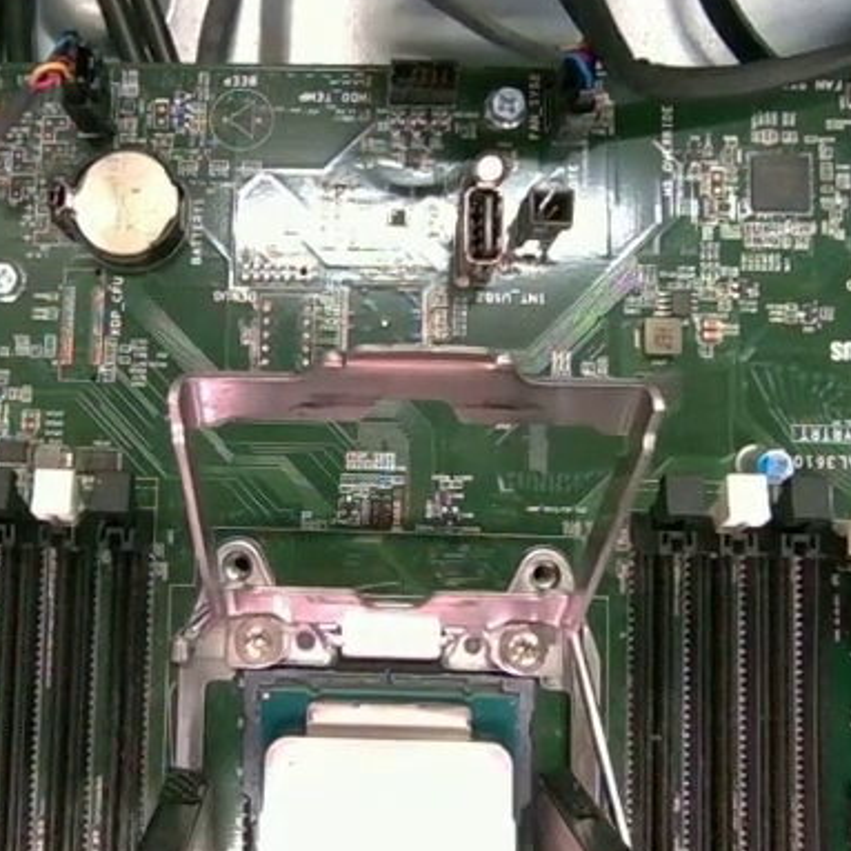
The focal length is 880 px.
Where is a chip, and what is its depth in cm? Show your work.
Pixel: (781, 174)
Edge pixels: (749, 184), (809, 184)
Apparent size = 809 - 749 = 60 px
Real size ≈ 1.1 cm
Distance = focal length * real size / apparent size = 880 * 1.1 / 60 = 16.1 cm
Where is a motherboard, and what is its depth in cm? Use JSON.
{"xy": [805, 263], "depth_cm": 16.3}
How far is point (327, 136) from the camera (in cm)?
16.8
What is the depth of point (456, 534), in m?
0.161
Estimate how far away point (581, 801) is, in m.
0.133
